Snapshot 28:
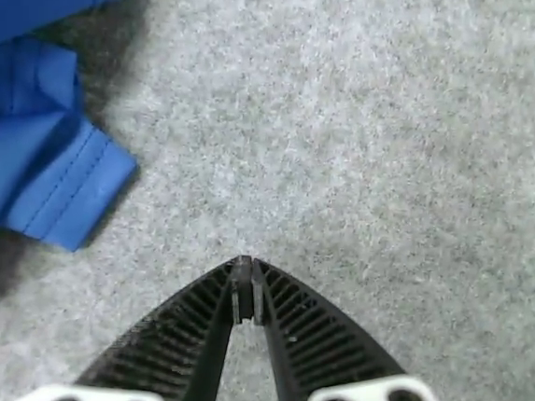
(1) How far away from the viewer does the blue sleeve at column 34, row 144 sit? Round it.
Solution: around 13 cm
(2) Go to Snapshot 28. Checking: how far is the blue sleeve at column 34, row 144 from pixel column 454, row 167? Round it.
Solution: around 14 cm
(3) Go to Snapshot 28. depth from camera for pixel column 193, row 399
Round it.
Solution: around 8 cm
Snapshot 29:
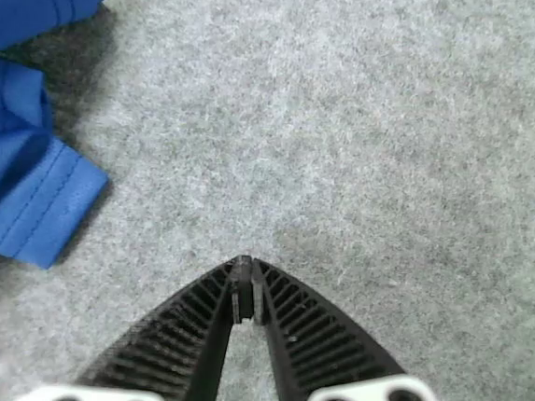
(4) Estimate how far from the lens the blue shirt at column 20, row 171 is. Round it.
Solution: around 13 cm
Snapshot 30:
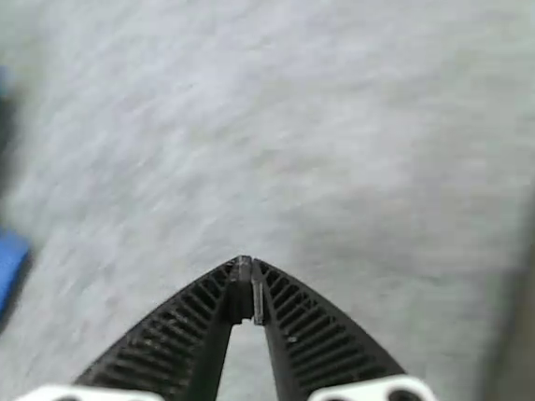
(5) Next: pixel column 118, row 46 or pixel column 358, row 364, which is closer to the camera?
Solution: pixel column 358, row 364
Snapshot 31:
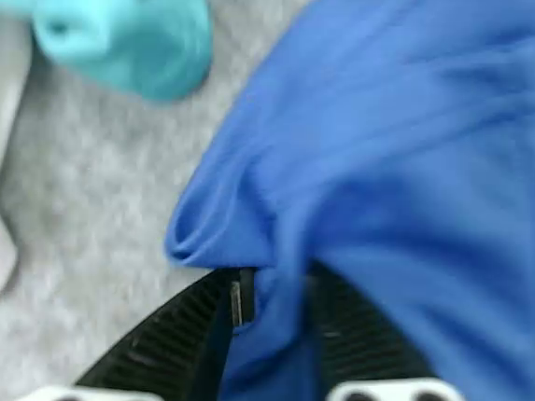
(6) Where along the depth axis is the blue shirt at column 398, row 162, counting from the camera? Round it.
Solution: around 11 cm
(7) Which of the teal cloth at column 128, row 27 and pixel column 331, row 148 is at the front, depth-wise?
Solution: the teal cloth at column 128, row 27
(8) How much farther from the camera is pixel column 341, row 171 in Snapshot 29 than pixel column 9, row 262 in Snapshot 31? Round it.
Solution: 4 cm
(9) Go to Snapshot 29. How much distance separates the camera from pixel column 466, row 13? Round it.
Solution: around 16 cm
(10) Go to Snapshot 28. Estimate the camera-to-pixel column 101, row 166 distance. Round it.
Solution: around 14 cm
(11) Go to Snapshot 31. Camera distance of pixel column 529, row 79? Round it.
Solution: around 11 cm
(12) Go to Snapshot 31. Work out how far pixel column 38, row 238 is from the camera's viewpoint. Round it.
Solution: around 12 cm
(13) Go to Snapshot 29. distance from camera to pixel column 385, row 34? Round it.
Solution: around 16 cm
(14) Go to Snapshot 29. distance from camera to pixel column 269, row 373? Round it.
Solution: around 15 cm
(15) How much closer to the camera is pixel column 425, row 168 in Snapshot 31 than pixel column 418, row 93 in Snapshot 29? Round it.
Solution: 5 cm
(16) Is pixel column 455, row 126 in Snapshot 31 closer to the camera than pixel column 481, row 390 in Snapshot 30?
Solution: yep
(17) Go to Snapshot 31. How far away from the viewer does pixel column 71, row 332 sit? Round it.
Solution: around 13 cm
